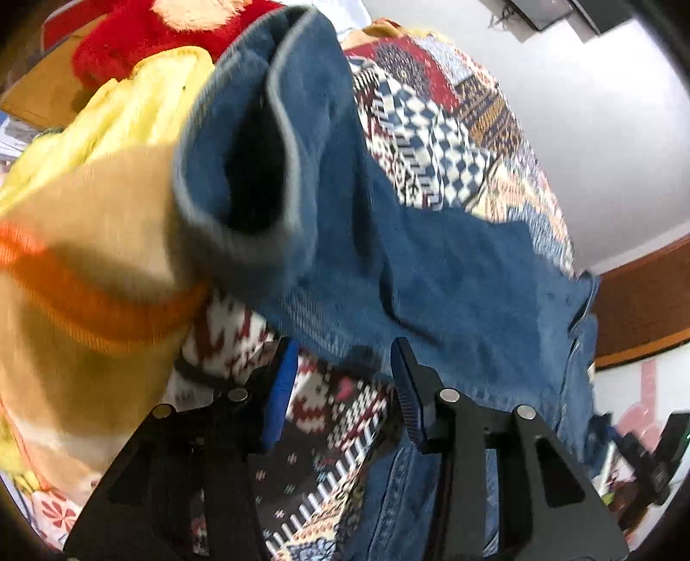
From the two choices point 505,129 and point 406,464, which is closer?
point 406,464

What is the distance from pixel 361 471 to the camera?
13.8 cm

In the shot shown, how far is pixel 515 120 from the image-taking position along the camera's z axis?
45.2 cm

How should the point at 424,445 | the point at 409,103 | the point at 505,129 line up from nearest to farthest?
the point at 424,445
the point at 409,103
the point at 505,129

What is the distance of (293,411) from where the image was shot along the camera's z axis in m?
0.131

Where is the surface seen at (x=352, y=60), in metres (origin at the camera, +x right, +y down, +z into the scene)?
(0.005, -0.165, 0.152)

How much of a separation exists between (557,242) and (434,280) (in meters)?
0.277

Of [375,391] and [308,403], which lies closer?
[308,403]

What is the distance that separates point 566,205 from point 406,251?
6.121 ft

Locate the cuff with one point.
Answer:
(242, 173)

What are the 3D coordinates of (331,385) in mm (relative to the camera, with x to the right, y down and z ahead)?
(-8, 63, 146)

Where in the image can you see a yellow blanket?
[95, 181]

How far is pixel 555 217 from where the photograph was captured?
12.36 inches

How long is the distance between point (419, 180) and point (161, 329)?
21.4 cm

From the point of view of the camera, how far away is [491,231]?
0.650 feet

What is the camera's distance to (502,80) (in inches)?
33.13

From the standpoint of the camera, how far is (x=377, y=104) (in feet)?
0.577

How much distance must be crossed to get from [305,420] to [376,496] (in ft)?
0.225

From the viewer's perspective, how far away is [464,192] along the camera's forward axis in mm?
253
